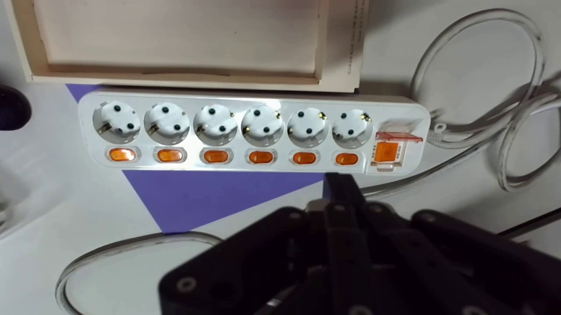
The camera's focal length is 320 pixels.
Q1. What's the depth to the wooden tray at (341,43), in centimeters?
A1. I'd estimate 28.0 centimeters.

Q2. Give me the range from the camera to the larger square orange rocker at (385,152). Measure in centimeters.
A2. It's 31.7 centimeters away.

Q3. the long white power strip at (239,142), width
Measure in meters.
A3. Around 0.072 meters, I'd say.

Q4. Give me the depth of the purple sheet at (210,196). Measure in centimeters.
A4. Maybe 36.1 centimeters.

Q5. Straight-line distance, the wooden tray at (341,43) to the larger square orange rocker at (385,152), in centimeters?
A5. Roughly 11.3 centimeters in a straight line.

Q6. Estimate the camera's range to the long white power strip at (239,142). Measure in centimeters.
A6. Somewhere near 29.7 centimeters.

